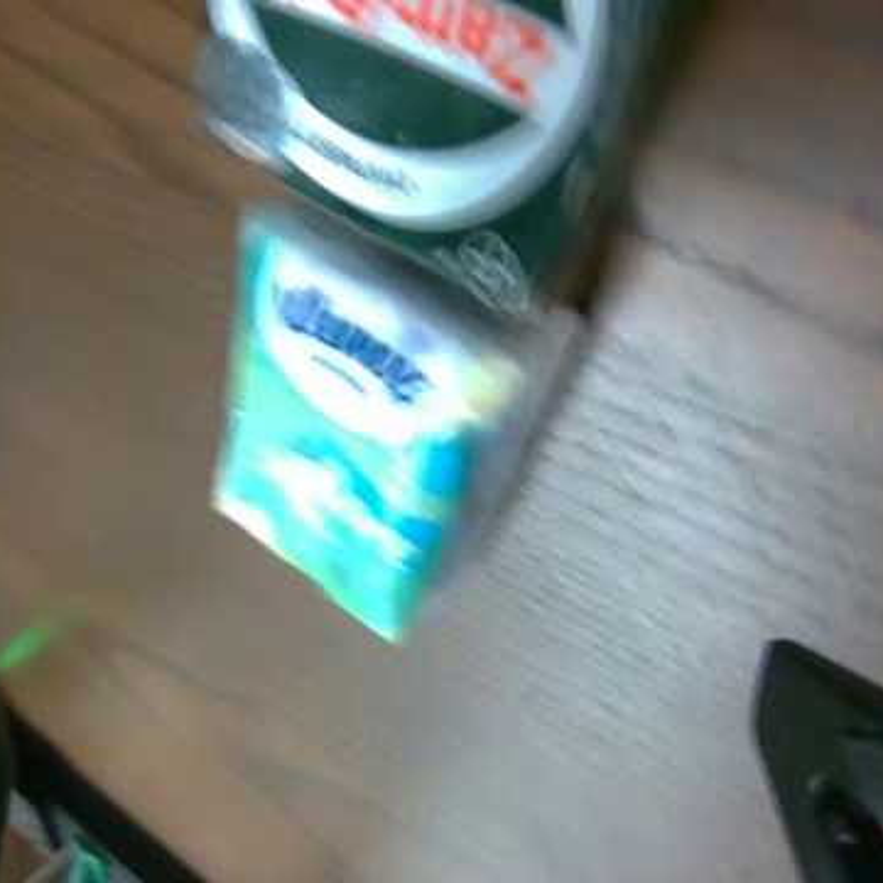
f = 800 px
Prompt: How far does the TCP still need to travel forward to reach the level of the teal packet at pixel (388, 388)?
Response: 0.044 m

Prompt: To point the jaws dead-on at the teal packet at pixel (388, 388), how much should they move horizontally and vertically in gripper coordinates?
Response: 0.005 m to the right and 0.027 m up

